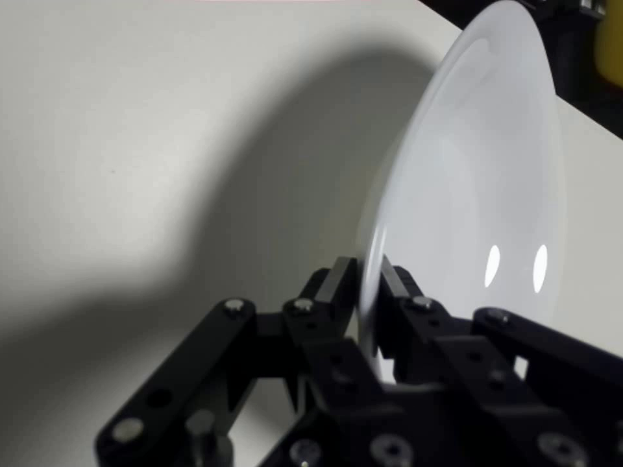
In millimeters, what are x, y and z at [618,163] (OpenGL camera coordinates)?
(244, 56, -380)

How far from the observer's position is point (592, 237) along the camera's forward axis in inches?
14.36

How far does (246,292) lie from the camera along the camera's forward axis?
20.2cm

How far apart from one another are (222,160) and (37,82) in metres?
0.07

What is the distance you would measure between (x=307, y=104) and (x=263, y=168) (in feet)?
0.13

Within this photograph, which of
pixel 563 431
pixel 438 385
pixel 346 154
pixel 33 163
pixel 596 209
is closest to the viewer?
pixel 563 431

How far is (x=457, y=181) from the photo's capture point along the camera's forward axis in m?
0.24

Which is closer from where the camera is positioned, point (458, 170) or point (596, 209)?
point (458, 170)

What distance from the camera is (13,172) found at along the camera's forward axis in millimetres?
148

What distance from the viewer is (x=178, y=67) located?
17.7cm

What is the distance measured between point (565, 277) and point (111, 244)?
0.32 meters

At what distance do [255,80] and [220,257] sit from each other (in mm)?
80

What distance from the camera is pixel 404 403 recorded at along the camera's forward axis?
9.0 cm

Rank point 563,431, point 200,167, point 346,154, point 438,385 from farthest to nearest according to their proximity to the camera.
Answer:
point 346,154
point 200,167
point 438,385
point 563,431

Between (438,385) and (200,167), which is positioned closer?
(438,385)

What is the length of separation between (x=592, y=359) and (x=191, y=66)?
0.17m

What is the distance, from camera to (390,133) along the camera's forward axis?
0.799 feet

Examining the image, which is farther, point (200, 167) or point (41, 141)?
point (200, 167)

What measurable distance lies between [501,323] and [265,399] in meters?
0.13

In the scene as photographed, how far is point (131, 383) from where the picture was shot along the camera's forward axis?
17.7cm

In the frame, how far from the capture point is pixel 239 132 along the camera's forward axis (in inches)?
7.60

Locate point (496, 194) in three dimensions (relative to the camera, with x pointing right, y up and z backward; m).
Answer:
(0.099, 0.021, -0.250)

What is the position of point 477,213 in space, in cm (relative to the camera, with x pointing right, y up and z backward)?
(8.9, 1.1, -25.1)
